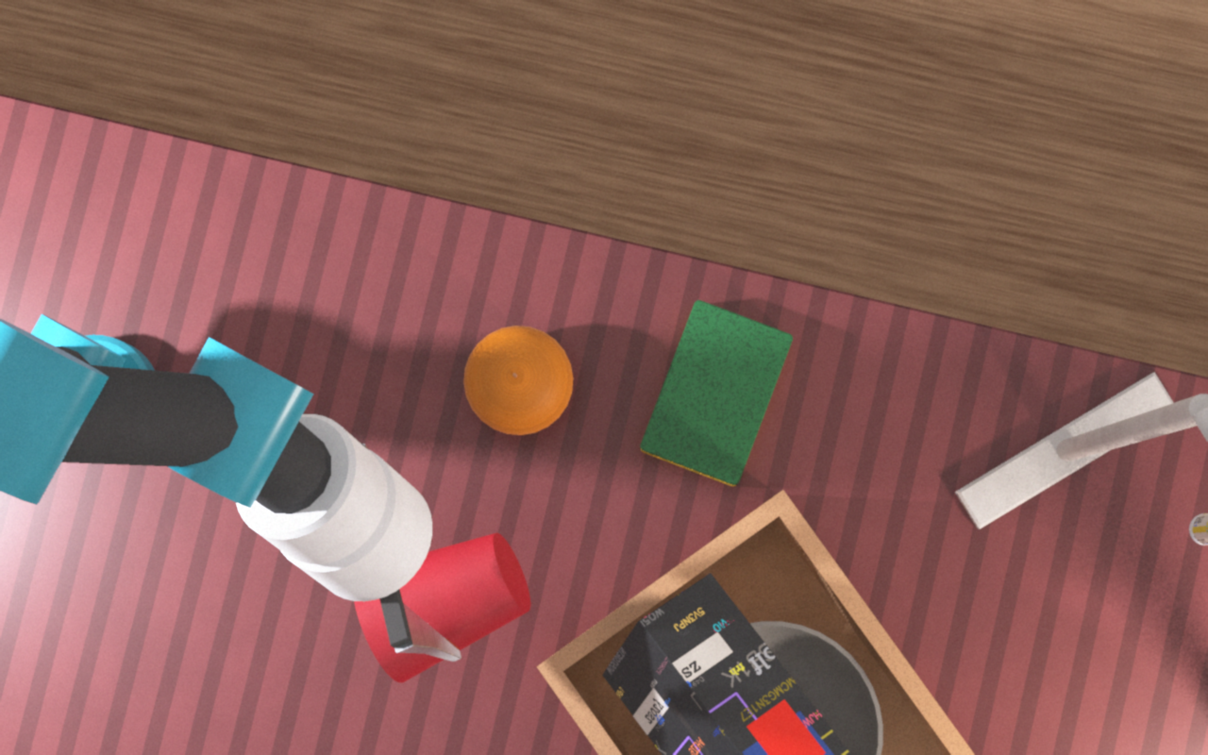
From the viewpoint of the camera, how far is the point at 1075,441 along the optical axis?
149.2cm

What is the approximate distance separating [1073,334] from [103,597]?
111.2cm

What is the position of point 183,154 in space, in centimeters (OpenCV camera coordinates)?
(-29.7, -15.8, 160.4)

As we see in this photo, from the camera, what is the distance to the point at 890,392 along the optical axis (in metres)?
1.578

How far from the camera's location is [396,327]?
62.59 inches

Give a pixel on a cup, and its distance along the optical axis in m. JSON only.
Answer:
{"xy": [452, 600], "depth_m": 1.363}

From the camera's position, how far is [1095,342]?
2.297 metres

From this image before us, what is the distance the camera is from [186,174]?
1.603 metres

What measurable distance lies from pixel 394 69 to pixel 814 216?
45.8cm

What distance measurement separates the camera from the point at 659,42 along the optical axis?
2334 mm

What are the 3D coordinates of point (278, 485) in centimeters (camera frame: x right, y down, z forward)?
(-16.9, 5.6, 118.1)

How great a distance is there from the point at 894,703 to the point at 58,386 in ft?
2.397

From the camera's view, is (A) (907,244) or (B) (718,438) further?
(A) (907,244)

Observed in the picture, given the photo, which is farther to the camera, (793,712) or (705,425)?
(705,425)

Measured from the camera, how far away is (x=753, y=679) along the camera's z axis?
1.404 m

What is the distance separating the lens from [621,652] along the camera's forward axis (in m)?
1.448

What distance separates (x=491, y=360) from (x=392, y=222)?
0.144 m

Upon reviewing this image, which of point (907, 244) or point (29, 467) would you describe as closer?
point (29, 467)
